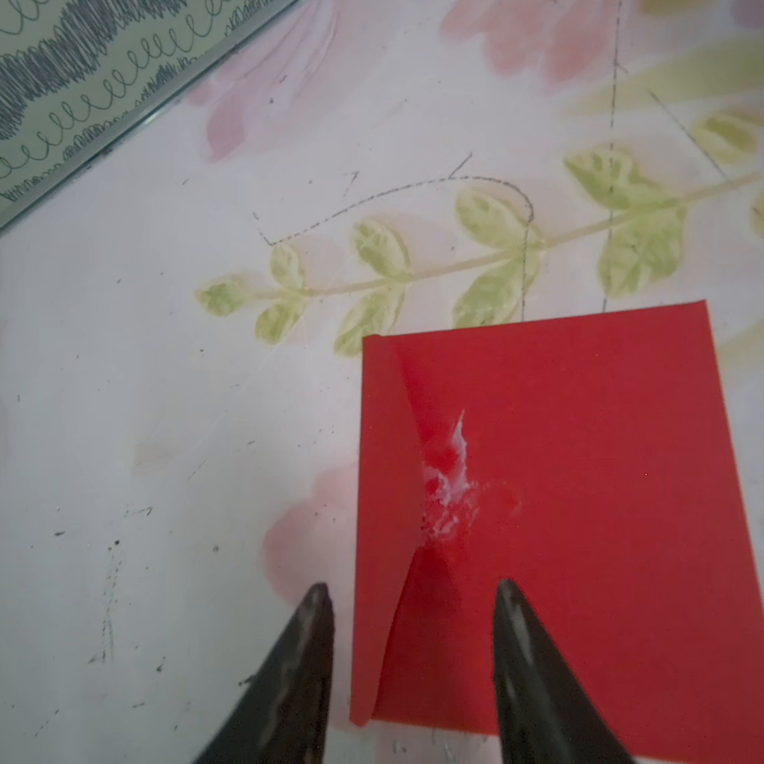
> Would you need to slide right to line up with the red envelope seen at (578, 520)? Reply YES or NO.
YES
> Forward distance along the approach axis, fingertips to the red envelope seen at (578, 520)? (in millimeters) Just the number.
32
